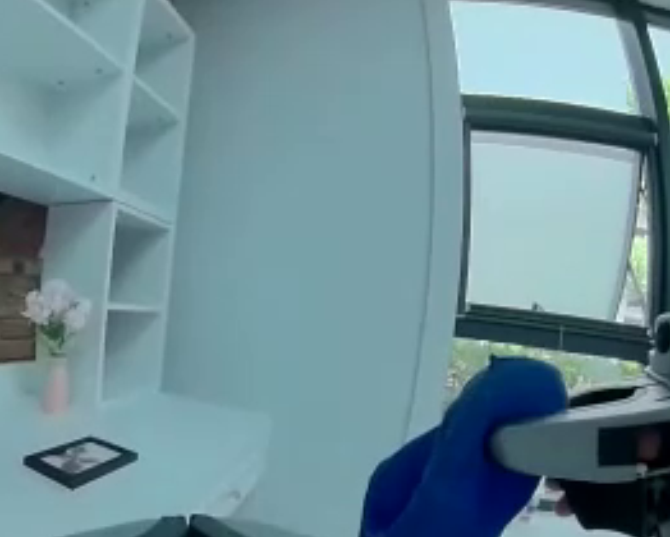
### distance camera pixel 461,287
1.56 m

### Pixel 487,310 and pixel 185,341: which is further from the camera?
pixel 487,310

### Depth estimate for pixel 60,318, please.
0.60 m

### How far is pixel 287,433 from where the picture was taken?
1.22 m

